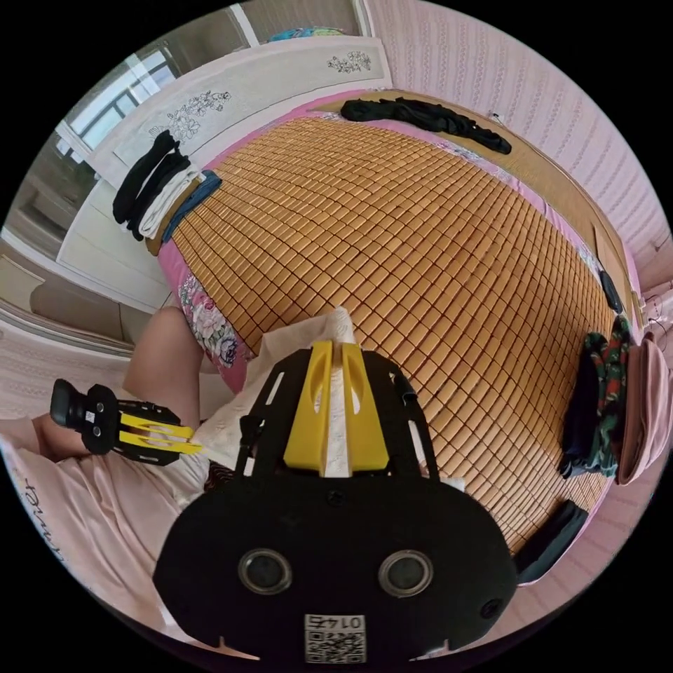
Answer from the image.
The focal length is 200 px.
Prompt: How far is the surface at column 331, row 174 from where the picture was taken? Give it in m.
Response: 0.386 meters.

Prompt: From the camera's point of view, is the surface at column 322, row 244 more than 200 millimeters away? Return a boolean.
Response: True

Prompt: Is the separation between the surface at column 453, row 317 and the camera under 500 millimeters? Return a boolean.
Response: True

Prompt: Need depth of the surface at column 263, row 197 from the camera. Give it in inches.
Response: 15.8 inches.

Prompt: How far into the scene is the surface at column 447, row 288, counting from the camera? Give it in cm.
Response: 29.5 centimeters.

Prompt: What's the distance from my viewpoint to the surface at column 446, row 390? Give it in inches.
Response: 10.5 inches.

